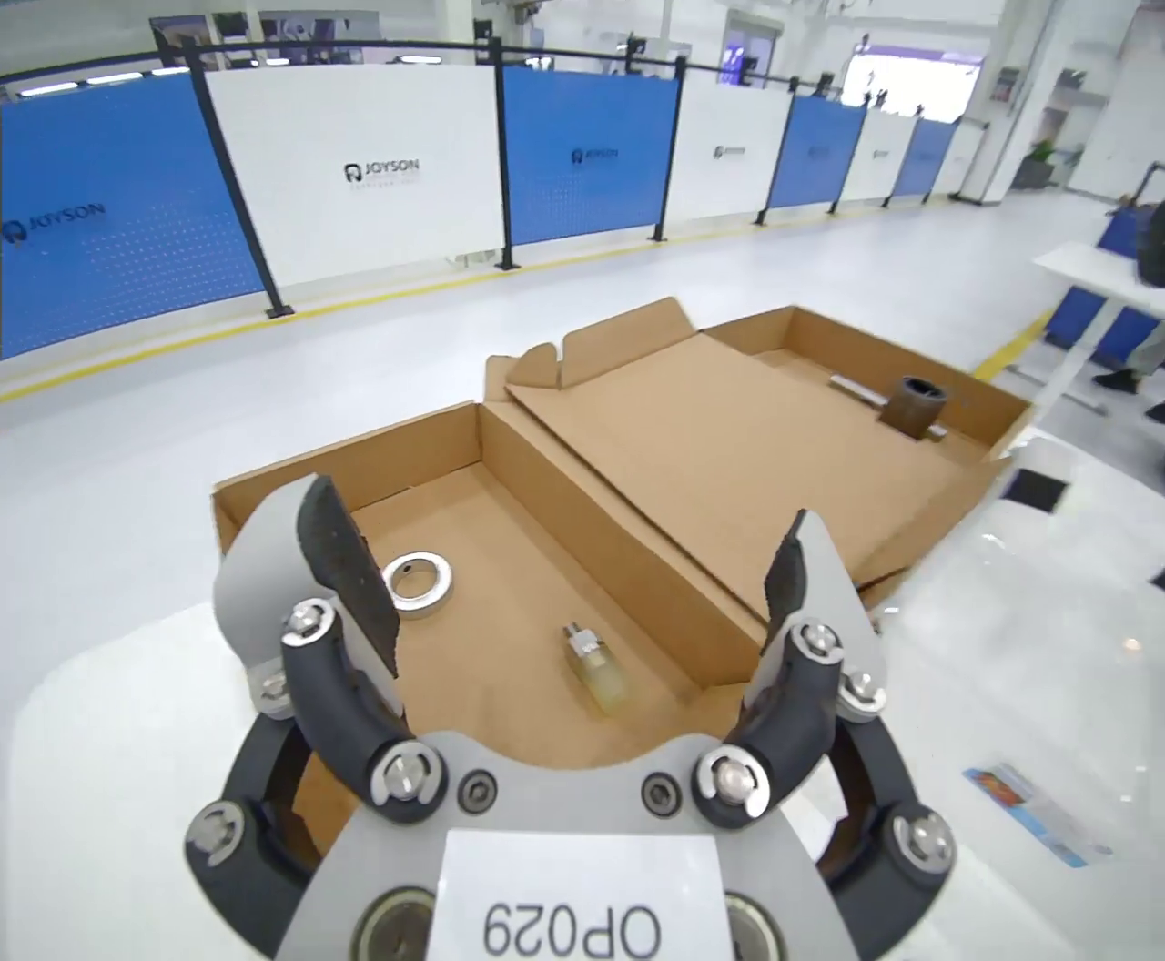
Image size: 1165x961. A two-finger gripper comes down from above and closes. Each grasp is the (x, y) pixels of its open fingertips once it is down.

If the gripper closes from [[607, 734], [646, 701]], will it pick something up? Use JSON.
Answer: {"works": false, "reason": "slips"}

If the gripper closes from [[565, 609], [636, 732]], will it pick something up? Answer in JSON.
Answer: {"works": true}

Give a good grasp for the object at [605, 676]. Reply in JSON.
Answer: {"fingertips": [[562, 683], [627, 649]]}

